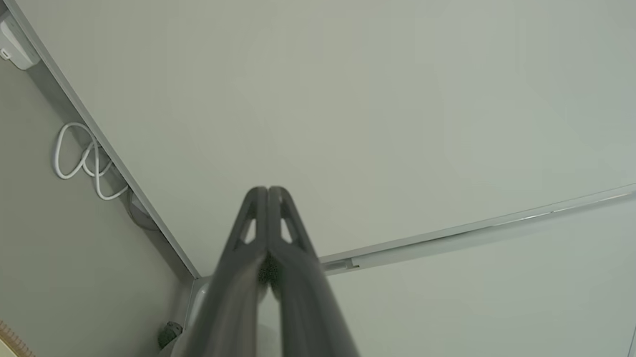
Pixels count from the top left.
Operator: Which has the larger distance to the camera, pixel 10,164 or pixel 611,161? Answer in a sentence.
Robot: Pixel 611,161 is more distant.
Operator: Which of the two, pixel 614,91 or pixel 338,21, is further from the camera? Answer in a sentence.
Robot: Pixel 614,91 is the more distant one.
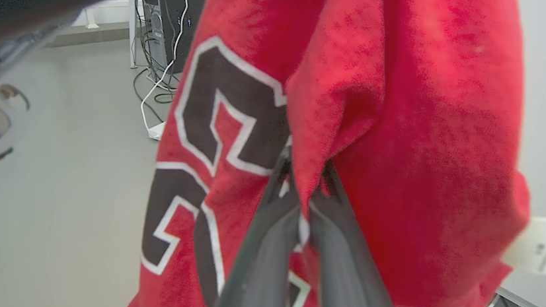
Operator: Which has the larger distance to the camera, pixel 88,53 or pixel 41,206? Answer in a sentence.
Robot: Pixel 88,53 is more distant.
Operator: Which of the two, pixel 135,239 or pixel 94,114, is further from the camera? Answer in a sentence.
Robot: Pixel 94,114 is the more distant one.
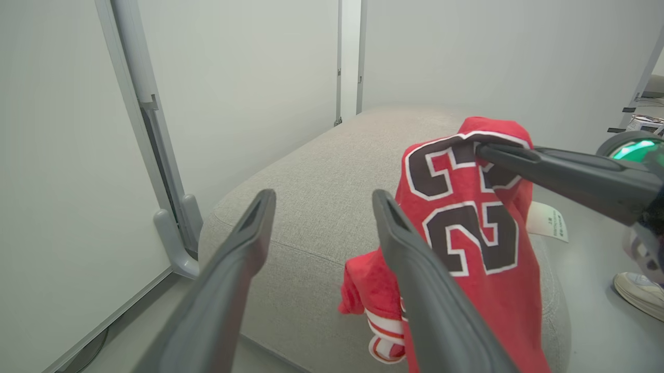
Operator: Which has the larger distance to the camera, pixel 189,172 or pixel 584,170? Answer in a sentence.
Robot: Pixel 189,172 is more distant.
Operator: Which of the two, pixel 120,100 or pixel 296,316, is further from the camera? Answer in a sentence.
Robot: Pixel 120,100 is the more distant one.
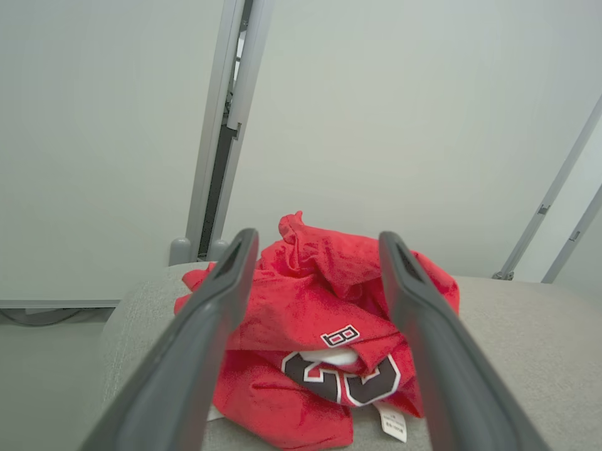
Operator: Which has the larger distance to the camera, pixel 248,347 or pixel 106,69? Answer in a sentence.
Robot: Pixel 106,69 is more distant.
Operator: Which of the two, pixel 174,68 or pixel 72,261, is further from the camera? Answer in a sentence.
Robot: Pixel 72,261 is the more distant one.
